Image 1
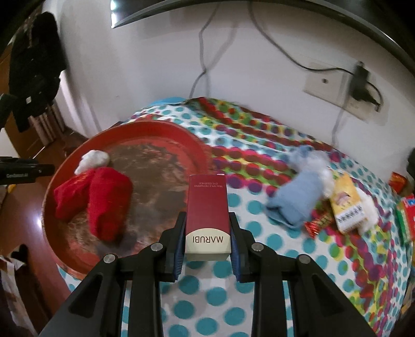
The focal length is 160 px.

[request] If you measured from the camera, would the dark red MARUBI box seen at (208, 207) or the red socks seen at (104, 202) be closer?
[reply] dark red MARUBI box
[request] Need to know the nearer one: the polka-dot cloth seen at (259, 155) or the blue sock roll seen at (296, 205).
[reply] blue sock roll
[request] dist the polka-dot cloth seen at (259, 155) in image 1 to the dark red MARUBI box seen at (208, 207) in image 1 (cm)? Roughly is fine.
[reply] 22
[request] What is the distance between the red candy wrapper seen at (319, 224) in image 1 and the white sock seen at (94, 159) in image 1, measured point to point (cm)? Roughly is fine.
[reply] 39
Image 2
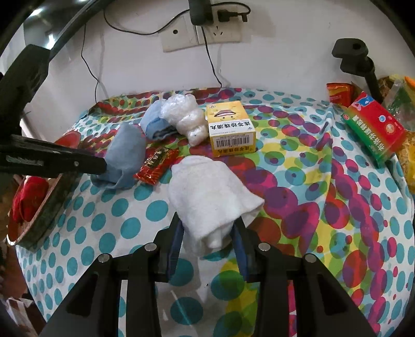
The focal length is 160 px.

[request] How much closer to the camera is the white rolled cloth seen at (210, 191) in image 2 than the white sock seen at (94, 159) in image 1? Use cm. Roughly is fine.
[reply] 14
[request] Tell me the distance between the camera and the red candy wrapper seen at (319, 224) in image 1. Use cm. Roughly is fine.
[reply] 18
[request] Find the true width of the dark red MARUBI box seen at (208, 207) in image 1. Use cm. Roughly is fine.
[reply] 3
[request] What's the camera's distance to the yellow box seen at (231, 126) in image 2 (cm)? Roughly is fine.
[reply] 17
